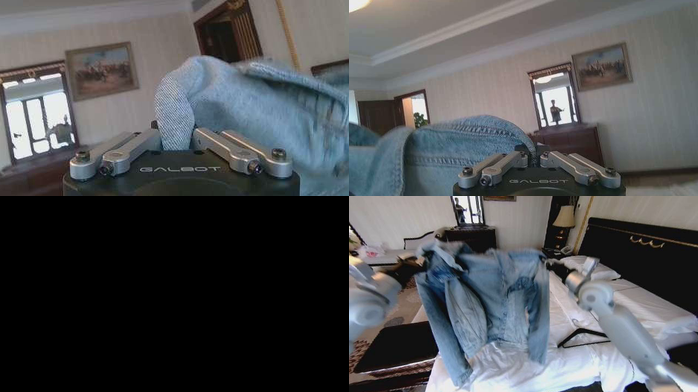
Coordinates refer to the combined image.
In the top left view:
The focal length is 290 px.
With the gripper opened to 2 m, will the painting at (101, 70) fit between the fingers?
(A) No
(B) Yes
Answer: (B)
